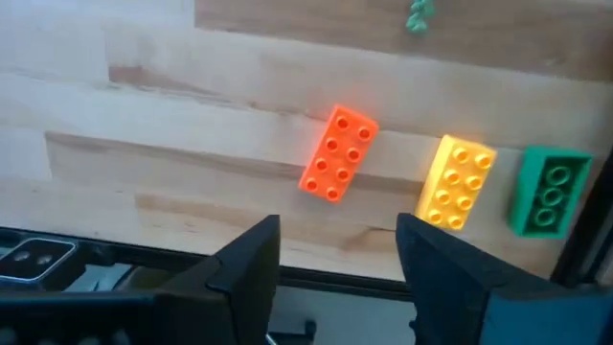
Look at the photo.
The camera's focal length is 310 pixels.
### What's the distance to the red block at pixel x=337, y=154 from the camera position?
About 21.6 centimetres.

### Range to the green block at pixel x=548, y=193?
Depth: 21.8 centimetres.

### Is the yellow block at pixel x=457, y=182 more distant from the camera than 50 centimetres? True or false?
false

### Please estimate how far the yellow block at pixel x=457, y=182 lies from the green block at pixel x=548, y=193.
They're about 6.8 centimetres apart.

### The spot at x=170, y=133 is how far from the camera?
The depth is 23.7 centimetres.

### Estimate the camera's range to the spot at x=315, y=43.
Maybe 21.0 centimetres.

